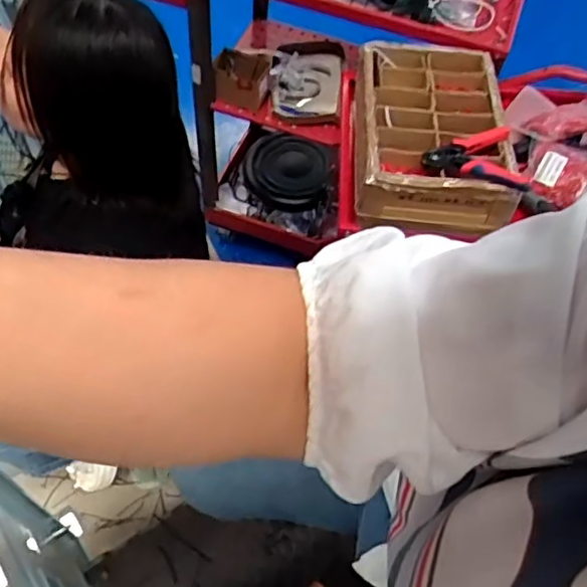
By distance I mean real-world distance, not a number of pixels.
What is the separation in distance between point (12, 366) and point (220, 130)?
7.898ft

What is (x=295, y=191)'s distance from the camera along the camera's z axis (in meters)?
1.888

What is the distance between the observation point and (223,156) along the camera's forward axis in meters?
2.572

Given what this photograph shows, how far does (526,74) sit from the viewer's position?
1.296m

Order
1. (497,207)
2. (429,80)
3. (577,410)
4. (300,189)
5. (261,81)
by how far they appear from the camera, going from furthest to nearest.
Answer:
(300,189) → (261,81) → (429,80) → (497,207) → (577,410)

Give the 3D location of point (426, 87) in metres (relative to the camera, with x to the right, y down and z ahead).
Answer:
(0.249, -0.384, 1.164)

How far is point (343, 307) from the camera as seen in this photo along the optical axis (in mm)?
237

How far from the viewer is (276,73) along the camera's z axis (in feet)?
5.718

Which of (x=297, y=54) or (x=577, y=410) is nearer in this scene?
(x=577, y=410)

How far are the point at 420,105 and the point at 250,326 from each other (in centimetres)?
100.4

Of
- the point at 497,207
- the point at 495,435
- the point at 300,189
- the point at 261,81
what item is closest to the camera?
the point at 495,435

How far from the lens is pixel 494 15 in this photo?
1.348 meters

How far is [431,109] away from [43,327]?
1.070m

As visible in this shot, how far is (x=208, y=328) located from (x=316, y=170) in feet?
5.570

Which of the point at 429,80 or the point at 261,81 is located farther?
the point at 261,81

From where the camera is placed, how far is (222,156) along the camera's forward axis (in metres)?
2.570

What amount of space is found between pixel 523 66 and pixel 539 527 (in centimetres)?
125.2

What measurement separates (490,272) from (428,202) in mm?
812

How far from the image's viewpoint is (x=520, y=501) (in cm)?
24.6

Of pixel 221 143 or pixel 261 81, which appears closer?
pixel 261 81

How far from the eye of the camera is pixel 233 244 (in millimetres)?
2015

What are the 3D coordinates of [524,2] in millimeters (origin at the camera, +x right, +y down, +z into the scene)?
(531, -670, 1436)

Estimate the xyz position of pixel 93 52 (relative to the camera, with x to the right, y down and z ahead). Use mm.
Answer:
(-232, -281, 727)
